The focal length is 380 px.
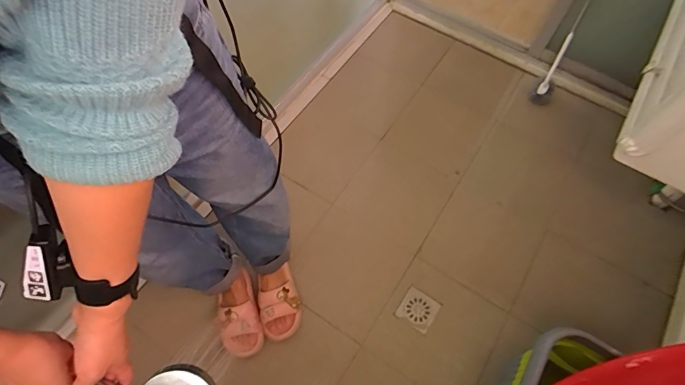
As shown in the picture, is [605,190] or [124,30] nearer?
[124,30]

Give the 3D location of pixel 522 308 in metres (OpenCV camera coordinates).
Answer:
(0.490, 0.315, 1.044)

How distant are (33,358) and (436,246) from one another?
3.175 feet

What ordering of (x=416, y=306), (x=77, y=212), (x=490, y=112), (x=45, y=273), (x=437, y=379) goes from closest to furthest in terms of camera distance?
(x=77, y=212)
(x=45, y=273)
(x=437, y=379)
(x=416, y=306)
(x=490, y=112)

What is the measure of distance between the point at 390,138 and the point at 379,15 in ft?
1.939

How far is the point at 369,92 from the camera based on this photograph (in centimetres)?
145.9

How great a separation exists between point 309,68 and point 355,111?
8.90 inches

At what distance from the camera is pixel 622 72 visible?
52.03 inches

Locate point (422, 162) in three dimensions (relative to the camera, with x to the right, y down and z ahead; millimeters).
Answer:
(275, -103, 1315)

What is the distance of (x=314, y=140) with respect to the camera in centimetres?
130.9

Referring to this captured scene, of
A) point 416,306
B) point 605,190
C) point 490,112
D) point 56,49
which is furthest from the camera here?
point 490,112

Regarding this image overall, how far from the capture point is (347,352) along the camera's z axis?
3.297 feet

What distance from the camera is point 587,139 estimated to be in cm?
138.4

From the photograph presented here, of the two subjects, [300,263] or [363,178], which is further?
[363,178]

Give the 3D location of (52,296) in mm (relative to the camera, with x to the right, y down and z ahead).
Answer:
(-276, 99, 366)

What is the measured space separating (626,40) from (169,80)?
5.131 ft

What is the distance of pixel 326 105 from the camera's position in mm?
1386

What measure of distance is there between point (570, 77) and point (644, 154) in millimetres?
856

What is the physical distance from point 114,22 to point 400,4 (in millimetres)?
1600

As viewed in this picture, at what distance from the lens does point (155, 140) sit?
262 mm

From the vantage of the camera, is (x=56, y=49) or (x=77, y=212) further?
(x=77, y=212)

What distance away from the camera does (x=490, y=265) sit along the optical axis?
1125mm

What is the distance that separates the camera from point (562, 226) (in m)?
1.189
